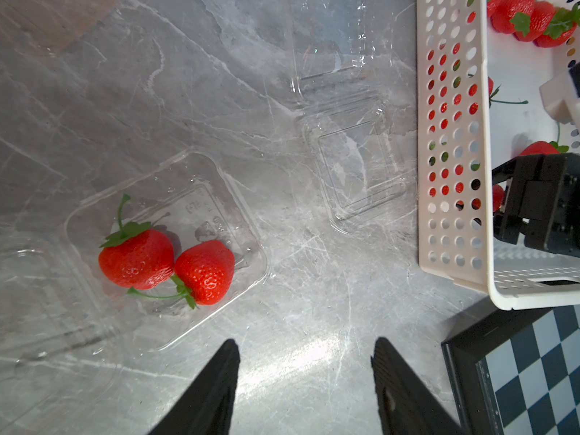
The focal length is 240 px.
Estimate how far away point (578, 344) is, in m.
0.276
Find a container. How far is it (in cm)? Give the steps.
Location: (186, 198)
Opposite edges: (134, 179), (203, 321)
Size in pixels = sqrt((203 - 134)^2 + (321 - 179)^2) = 158 px
Physical size: about 11.6 cm
Depth = focal length * physical size / size in pixels = 240 * 11.6 / 158 = 17.6 cm
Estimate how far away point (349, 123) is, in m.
0.243
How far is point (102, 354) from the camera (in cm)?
17.3
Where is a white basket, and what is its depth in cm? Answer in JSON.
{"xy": [464, 237], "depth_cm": 20.4}
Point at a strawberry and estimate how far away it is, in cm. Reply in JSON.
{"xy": [135, 259], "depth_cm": 15.3}
